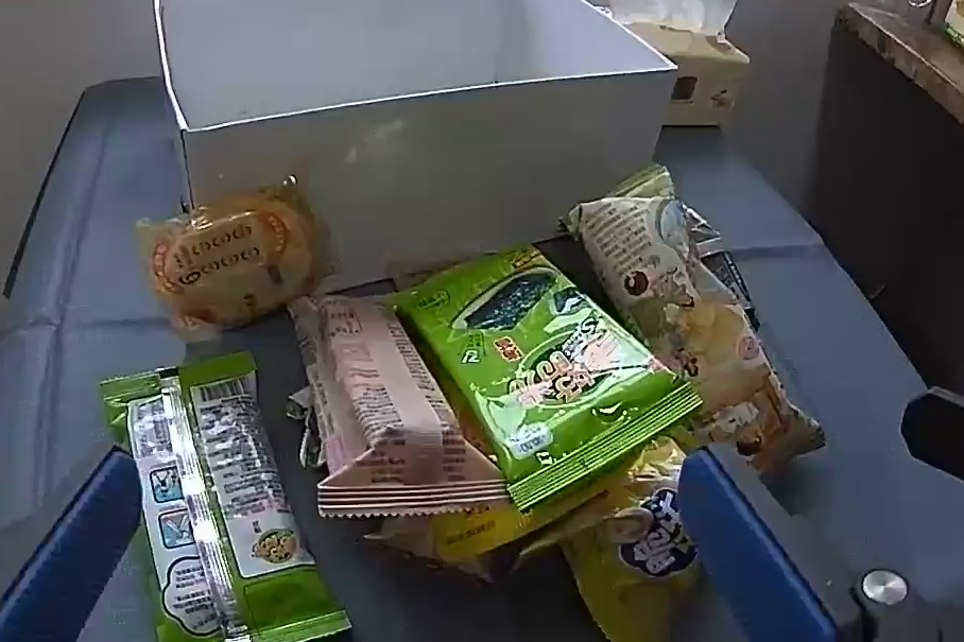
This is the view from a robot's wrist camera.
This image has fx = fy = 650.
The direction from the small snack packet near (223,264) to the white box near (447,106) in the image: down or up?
Up

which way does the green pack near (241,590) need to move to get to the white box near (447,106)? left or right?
Right

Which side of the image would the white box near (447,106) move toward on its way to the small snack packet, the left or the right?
Left

